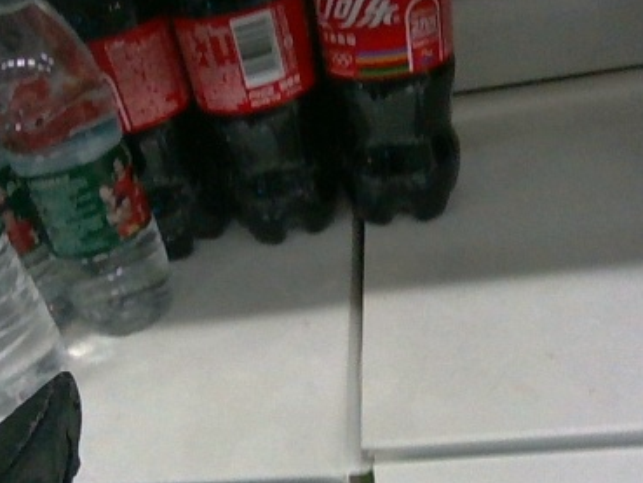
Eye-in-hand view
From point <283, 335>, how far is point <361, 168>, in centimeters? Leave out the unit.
11.5

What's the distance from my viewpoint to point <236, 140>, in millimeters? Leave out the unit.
416

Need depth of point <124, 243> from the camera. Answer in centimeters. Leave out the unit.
38.5

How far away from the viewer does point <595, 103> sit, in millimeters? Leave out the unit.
529

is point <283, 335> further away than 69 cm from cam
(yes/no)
no

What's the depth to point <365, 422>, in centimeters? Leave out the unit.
31.9

